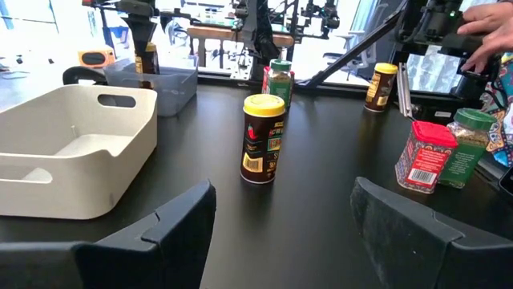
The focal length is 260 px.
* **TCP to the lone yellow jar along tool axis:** 21.4 centimeters.
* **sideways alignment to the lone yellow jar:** 0.7 centimeters left.
